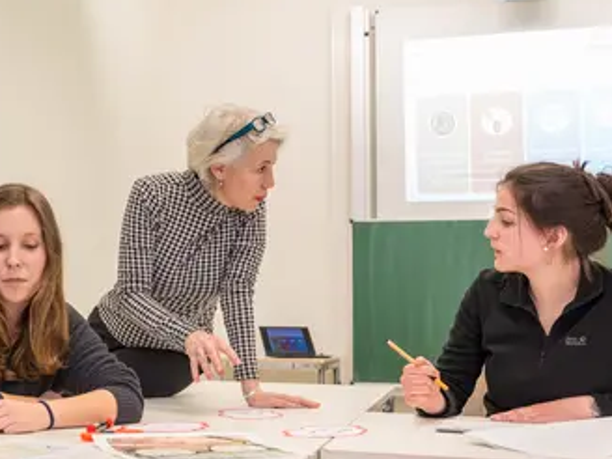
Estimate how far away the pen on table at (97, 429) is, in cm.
160.5
